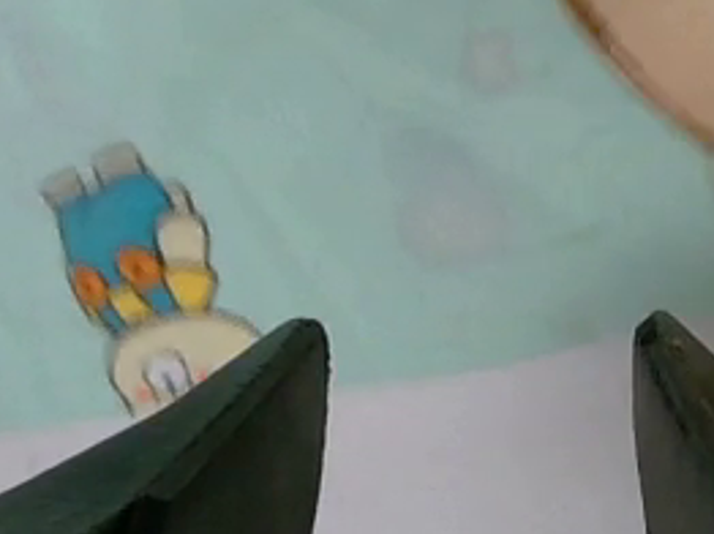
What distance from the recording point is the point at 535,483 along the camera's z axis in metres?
0.306

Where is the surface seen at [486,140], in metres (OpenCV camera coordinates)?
(0.033, -0.032, 0.271)

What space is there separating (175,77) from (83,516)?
0.791 feet

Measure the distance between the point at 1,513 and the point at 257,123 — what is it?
0.224 metres

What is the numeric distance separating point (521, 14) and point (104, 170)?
0.148 m

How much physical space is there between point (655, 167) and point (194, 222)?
144mm

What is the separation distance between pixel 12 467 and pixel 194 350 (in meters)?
0.115

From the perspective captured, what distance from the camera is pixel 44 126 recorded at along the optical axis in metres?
0.346

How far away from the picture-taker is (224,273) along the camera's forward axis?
0.333 m

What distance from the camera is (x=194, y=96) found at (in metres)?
0.312

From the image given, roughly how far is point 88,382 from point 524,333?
0.167 m

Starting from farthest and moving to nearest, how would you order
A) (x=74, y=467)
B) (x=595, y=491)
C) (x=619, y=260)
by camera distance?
(x=595, y=491) > (x=619, y=260) > (x=74, y=467)

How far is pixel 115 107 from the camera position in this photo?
0.329 metres

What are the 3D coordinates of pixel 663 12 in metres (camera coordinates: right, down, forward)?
(0.069, -0.058, 0.234)

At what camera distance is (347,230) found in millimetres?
304

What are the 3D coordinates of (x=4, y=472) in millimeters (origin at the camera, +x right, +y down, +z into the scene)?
(-129, 76, 429)

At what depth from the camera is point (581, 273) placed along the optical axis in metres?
0.272

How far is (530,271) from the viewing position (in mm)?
280

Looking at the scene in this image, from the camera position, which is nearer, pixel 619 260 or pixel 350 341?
pixel 619 260

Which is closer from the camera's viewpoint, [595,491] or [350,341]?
[595,491]

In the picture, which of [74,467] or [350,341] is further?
[350,341]

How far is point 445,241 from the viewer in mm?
289

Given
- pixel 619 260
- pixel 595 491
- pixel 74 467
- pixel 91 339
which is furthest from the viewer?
pixel 91 339
